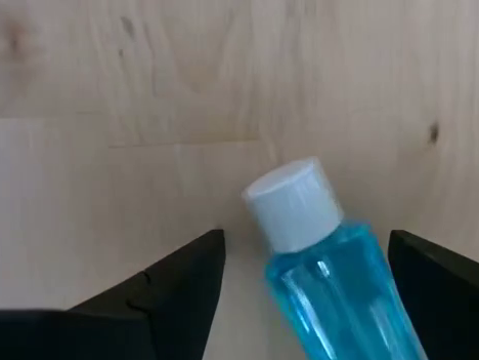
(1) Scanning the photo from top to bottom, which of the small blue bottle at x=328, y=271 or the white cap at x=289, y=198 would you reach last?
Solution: The small blue bottle
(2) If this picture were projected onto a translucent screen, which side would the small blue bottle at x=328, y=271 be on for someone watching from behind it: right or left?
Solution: Left
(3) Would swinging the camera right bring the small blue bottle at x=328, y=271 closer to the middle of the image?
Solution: Yes
